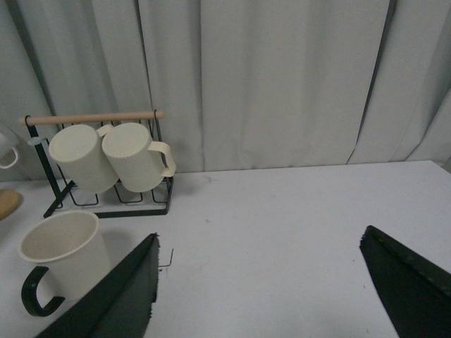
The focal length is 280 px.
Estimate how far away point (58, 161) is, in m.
0.41
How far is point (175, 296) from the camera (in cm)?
37.1
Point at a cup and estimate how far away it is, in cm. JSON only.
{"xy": [65, 246], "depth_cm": 40.2}
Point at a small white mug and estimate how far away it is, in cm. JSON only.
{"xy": [75, 147], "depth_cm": 42.5}
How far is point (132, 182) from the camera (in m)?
0.47
